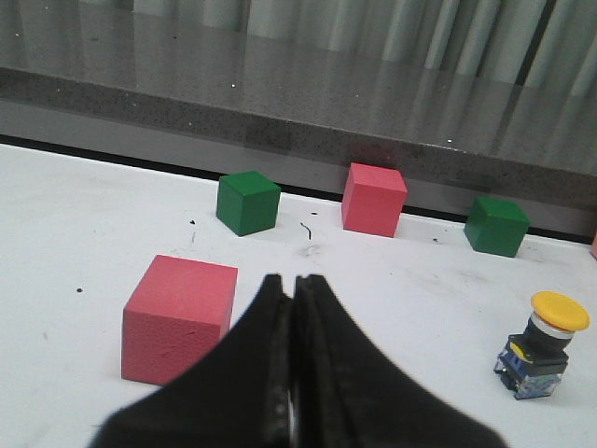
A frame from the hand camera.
| farther one between the yellow-capped button seen at (556, 308) and the large red cube seen at (179, 307) | The yellow-capped button |
| grip width for the green cube seen at (247, 195) | 6 cm |
| estimated 3D distance, the large red cube seen at (179, 307) to the yellow-capped button seen at (556, 308) | 26 cm |
| sensor-to-green cube seen at (247, 195) distance | 45 cm |
